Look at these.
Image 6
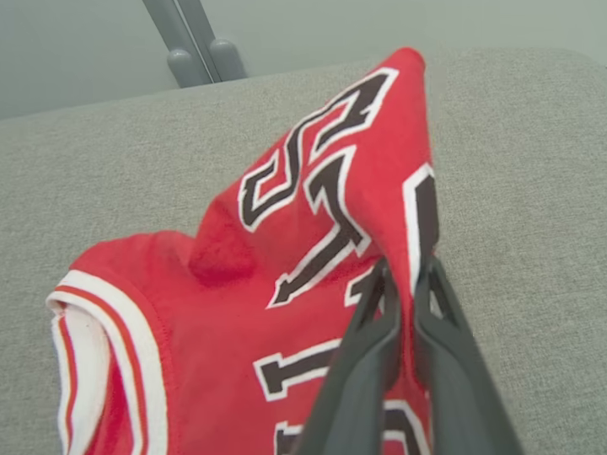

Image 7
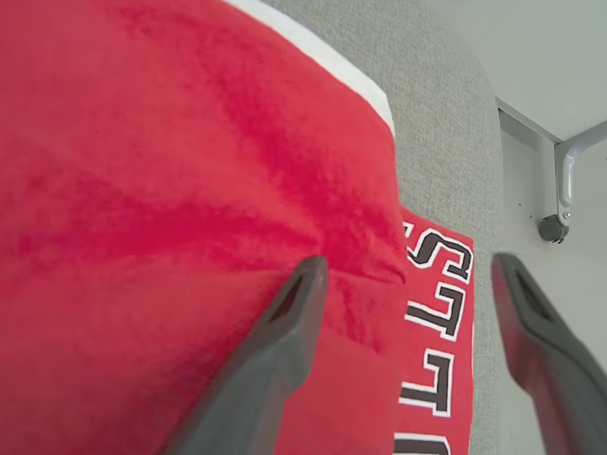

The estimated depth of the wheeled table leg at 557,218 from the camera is 30.8in.
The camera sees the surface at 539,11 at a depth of 21.8in.
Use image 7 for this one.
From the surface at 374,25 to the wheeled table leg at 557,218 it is 29.2in.
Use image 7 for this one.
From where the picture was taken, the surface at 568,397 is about 2.3in away.
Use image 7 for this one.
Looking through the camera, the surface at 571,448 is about 2.1in away.
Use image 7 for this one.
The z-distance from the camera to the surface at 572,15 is 21.4in.
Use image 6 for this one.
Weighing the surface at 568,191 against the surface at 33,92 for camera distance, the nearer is the surface at 568,191.
